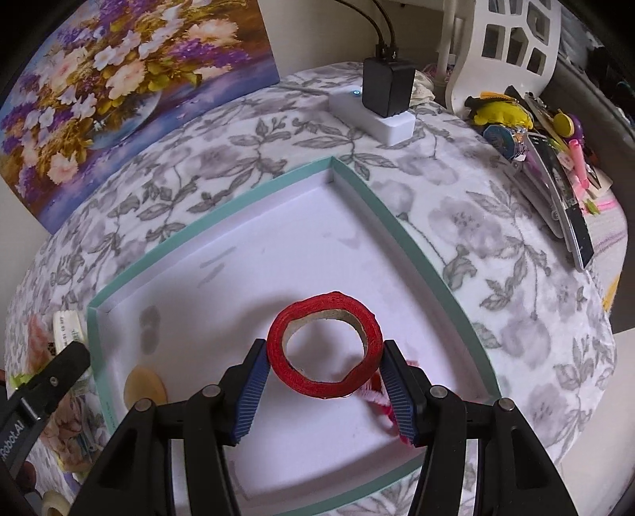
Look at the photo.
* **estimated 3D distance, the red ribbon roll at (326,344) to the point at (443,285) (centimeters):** 9
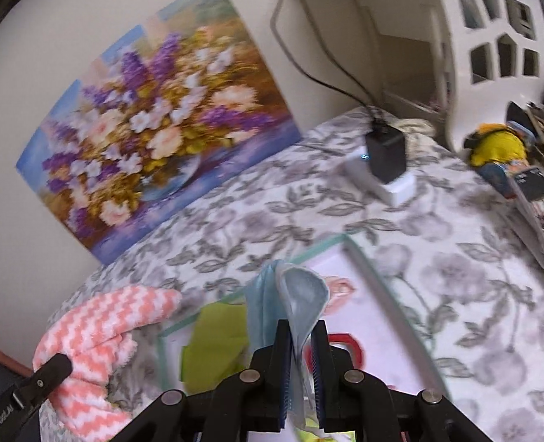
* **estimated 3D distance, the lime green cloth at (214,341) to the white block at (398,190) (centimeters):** 29
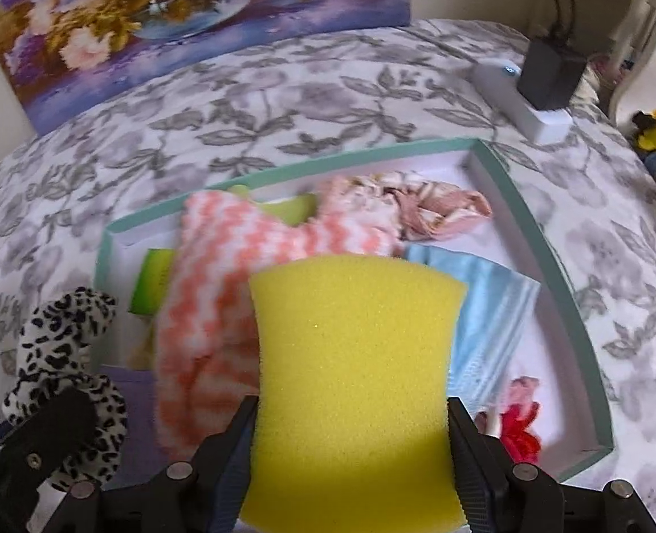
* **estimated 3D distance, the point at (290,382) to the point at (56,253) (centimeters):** 30
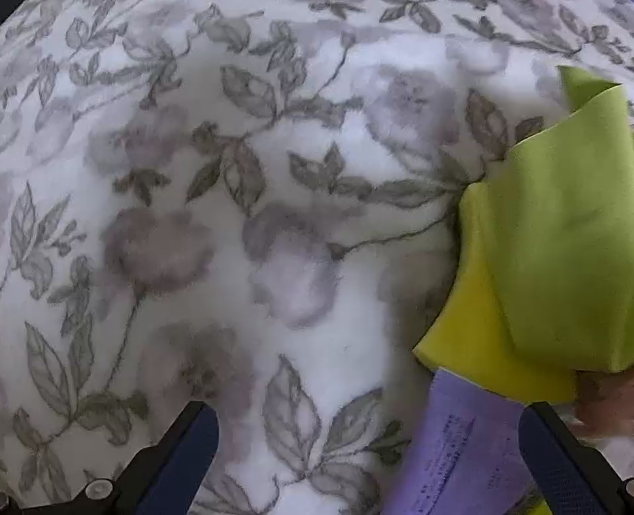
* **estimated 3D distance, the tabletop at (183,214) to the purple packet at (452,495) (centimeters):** 18
